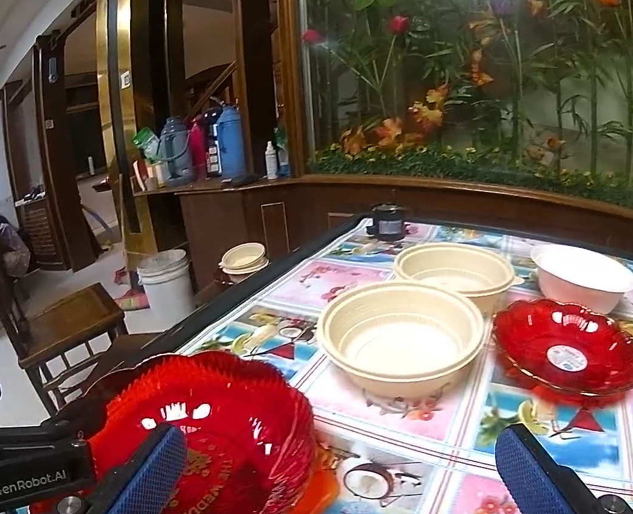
Query: Tell me the distance from the camera to the surface at (344, 106).
Result: roughly 148.3 cm
Query: What's farther from the viewpoint: the surface at (517, 327) or the surface at (254, 479)?
Result: the surface at (517, 327)
Query: Give the pixel coordinates of a big red plate.
Result: (234, 446)
Query: Can the camera see the smaller red plate right now?
Result: yep
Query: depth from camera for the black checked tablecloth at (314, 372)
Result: I can't spot any black checked tablecloth.
